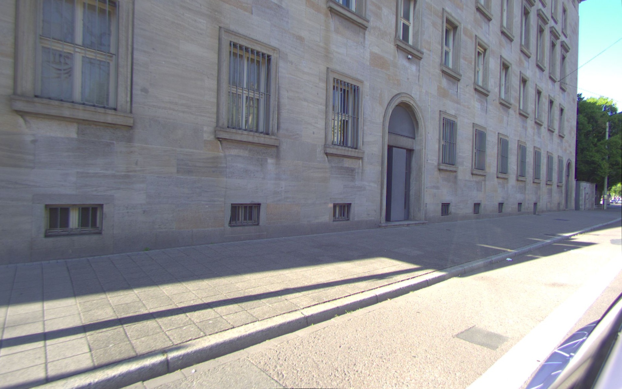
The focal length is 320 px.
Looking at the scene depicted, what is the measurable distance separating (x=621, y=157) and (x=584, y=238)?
38259 mm

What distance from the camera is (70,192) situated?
549cm

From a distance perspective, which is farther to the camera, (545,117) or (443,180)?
(545,117)

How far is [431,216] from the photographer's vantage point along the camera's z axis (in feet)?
43.5

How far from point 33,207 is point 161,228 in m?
2.03

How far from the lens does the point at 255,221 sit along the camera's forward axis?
320 inches

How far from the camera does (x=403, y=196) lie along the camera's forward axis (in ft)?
40.7

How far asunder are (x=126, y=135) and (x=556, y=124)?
30.0 metres

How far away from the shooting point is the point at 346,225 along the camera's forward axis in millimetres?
9992

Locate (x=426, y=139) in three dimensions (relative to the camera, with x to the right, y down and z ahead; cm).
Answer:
(478, -197, 1286)

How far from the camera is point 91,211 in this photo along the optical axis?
589cm

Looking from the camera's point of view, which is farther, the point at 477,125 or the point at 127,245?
the point at 477,125

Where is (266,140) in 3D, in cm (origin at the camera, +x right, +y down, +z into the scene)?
(-99, -119, 794)

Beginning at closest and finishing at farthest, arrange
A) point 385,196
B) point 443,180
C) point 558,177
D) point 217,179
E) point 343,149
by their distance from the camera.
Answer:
point 217,179 → point 343,149 → point 385,196 → point 443,180 → point 558,177

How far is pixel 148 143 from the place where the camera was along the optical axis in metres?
6.28

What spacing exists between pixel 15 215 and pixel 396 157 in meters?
10.7

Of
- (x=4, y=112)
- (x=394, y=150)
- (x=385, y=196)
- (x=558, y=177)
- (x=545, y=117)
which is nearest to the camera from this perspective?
(x=4, y=112)

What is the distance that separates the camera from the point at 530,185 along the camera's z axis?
21.5 meters

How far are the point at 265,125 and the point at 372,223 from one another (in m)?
4.94

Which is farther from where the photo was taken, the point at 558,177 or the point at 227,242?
the point at 558,177

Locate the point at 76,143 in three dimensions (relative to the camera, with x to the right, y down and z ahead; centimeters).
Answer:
(-399, -78, 556)

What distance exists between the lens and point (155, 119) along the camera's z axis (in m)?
6.38

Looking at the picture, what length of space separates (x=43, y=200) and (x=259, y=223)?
4.22 m
